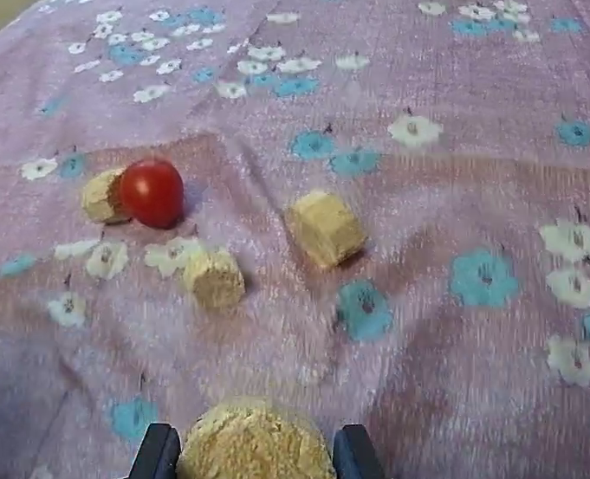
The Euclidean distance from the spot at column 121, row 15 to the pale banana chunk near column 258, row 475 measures 48 cm.
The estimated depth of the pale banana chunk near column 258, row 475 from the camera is 10 cm.
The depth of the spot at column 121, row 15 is 46 cm.
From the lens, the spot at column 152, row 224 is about 22 cm away.
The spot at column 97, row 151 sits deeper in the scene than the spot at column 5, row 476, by 14 cm.
